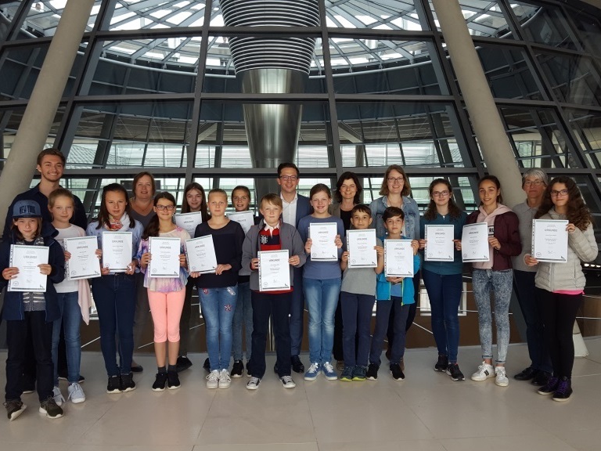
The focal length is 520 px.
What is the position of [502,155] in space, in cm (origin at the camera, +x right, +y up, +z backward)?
(273, 95, -710)

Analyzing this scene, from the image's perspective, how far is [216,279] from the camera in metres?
5.21

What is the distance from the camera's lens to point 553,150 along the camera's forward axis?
28.5ft

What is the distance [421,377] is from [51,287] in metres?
3.70

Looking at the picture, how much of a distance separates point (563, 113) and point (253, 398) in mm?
6828

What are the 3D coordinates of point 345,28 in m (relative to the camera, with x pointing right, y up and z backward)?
(0.73, 3.20, -8.50)

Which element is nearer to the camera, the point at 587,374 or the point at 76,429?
the point at 76,429

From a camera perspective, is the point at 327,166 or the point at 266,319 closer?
the point at 266,319

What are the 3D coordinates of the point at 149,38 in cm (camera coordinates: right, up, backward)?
(-241, 298, -835)

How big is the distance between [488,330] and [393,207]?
1610 mm

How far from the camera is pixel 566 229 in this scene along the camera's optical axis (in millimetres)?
4764

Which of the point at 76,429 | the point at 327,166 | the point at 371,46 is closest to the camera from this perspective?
the point at 76,429

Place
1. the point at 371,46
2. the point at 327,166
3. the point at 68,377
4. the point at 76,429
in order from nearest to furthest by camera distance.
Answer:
the point at 76,429 → the point at 68,377 → the point at 327,166 → the point at 371,46

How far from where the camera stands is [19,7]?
9731mm

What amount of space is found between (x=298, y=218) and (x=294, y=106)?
2.87 meters

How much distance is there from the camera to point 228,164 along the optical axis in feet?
25.1

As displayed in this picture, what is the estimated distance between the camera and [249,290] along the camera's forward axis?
18.8 ft

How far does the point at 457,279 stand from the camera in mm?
5549

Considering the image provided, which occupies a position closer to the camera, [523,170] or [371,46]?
[523,170]

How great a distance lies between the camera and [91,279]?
5.21 metres

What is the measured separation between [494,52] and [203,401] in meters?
8.61

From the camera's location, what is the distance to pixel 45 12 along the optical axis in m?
10.1

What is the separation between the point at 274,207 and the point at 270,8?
5.21 meters
